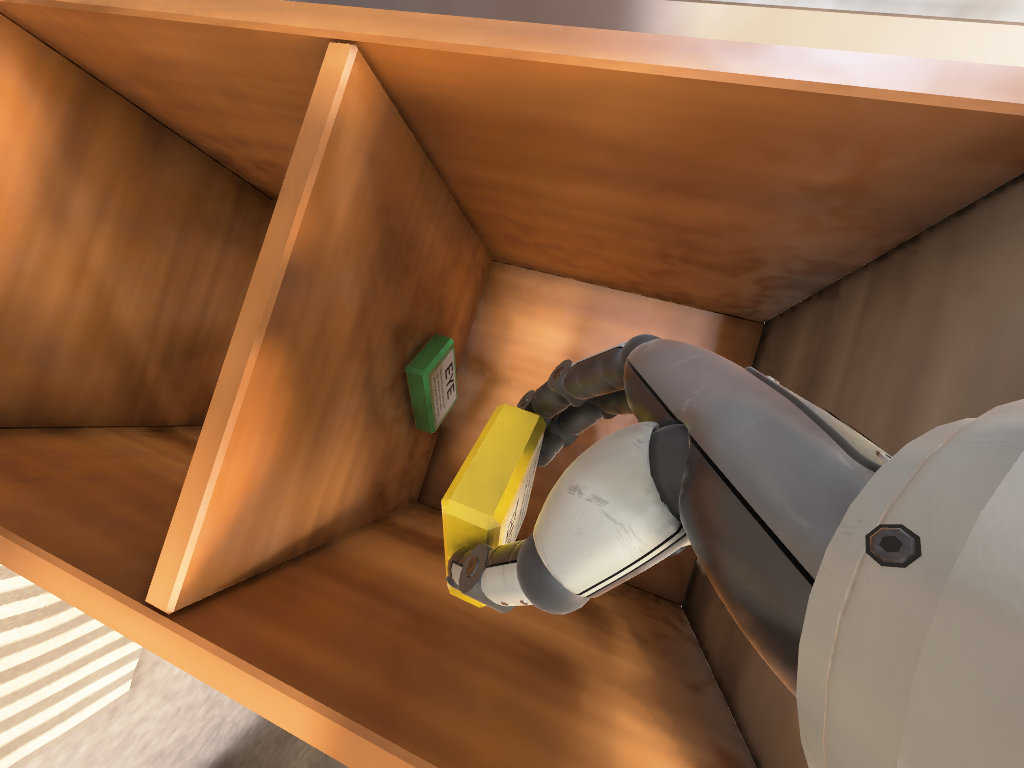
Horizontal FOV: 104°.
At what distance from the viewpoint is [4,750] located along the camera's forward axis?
1.343 feet

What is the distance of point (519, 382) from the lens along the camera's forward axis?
0.407m

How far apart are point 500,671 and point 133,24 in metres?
0.397

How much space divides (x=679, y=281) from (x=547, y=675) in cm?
29.5

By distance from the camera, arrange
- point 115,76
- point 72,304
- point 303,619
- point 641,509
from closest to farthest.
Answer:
point 641,509, point 303,619, point 115,76, point 72,304

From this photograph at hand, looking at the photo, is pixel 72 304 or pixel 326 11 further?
pixel 72 304

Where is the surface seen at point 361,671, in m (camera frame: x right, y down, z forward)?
(-0.067, 0.127, 0.177)

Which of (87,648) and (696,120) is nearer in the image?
(696,120)

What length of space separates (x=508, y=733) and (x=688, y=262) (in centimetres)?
29.9

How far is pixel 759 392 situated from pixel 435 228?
0.268 m

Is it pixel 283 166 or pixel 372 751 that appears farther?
pixel 283 166

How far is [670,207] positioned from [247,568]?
0.307 metres

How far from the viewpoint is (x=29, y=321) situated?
294mm

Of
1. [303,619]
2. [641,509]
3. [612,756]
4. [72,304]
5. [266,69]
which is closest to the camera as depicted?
[641,509]

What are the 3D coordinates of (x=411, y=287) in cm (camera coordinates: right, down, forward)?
(-7.1, -6.9, 28.5)

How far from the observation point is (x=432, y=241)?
294 millimetres

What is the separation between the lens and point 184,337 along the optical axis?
1.319 feet

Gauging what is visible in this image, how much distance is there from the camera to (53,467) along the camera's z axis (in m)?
0.267

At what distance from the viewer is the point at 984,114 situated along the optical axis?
0.129 m

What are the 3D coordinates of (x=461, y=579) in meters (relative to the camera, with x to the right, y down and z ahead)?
(-0.014, 0.056, 0.115)

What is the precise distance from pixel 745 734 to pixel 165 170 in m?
0.579

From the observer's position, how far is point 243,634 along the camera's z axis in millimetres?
177

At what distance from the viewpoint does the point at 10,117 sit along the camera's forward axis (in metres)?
0.259
